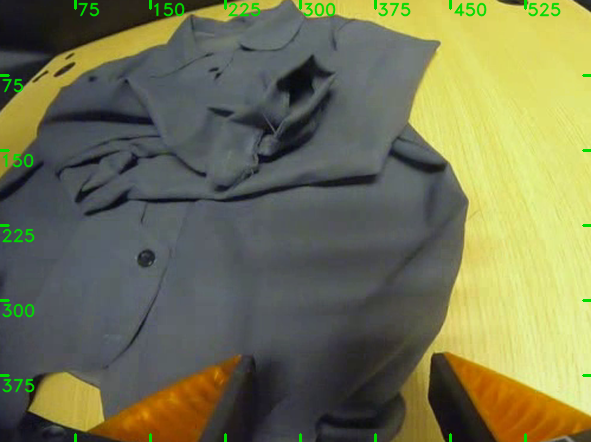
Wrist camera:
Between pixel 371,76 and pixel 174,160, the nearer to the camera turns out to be pixel 174,160.
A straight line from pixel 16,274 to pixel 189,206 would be 17.8cm long.
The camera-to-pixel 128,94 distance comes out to 28.5cm.
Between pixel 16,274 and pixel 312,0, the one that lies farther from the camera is pixel 312,0.
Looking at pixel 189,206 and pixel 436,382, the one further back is pixel 189,206.
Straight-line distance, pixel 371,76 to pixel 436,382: 30.1cm.
